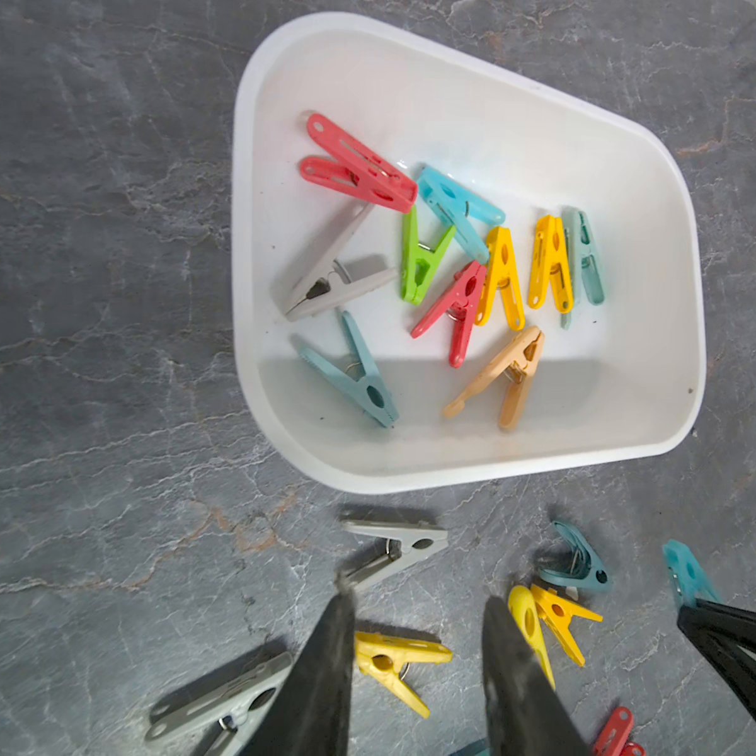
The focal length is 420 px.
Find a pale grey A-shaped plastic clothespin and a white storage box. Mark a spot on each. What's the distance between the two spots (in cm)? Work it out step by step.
Pale grey A-shaped plastic clothespin: pixel (414, 542), depth ~ 20.7 cm
White storage box: pixel (528, 145), depth ~ 22.4 cm
Difference in the image plane ~ 20.0 cm
Depth difference = 22.4 - 20.7 = 1.7 cm
Total distance = sqrt(difference in the image plane**2 + depth difference**2) = sqrt(20.0**2 + 1.7**2) = 20.1 cm
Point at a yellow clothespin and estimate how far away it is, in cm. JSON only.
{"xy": [381, 652], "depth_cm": 19.6}
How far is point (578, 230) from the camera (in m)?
0.267
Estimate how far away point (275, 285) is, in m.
0.193
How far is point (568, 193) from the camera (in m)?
0.266
